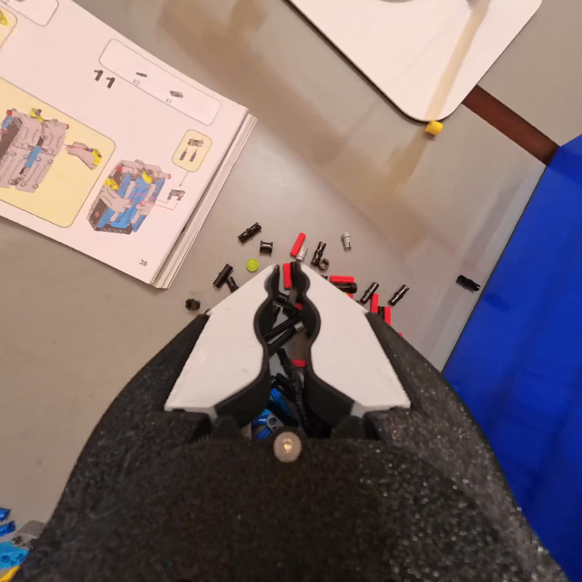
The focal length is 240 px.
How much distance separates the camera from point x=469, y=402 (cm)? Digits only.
14.3
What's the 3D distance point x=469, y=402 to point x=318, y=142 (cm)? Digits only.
19.0
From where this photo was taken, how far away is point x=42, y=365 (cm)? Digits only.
14.2
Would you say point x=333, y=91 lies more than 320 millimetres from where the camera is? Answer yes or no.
No
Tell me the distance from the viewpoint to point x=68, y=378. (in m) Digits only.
0.144
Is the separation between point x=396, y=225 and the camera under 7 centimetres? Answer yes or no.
No
